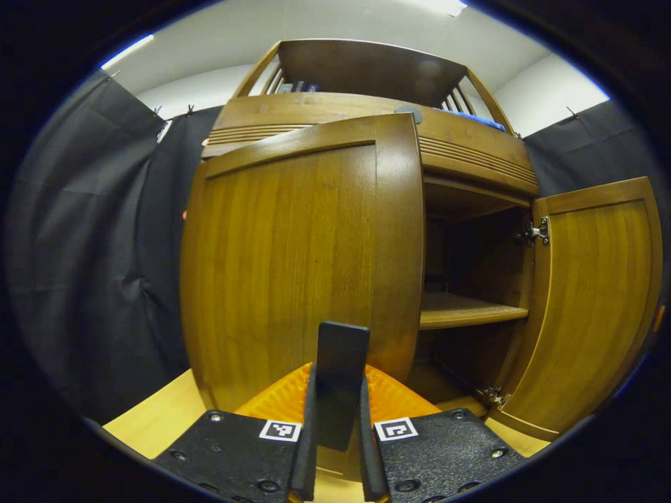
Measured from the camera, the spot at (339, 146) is 0.170 metres away.
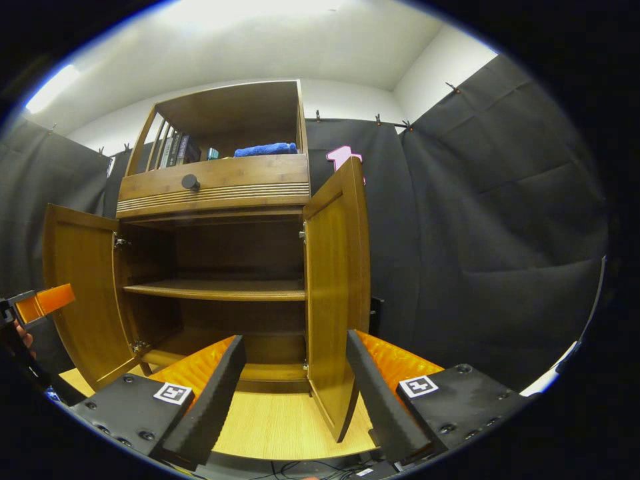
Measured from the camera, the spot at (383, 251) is 1.019 metres away.
